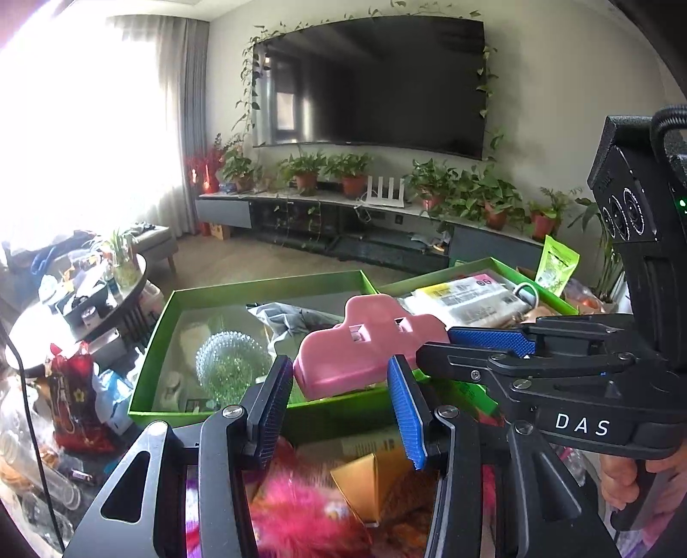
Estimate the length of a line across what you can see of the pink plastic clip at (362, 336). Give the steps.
Real size ≈ 4.6 cm
Edges: (347, 301), (382, 381)
Apparent size = √((382 - 347)² + (381 - 301)²) = 87 px
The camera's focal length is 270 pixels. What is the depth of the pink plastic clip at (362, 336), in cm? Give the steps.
Depth = focal length × real size / apparent size = 270 × 4.6 / 87 = 14.3 cm
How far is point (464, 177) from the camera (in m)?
1.26
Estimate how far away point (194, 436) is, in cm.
6.4
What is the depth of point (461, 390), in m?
0.23
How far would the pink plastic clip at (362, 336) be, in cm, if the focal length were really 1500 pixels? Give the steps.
Depth = focal length × real size / apparent size = 1500 × 4.6 / 87 = 79.3 cm
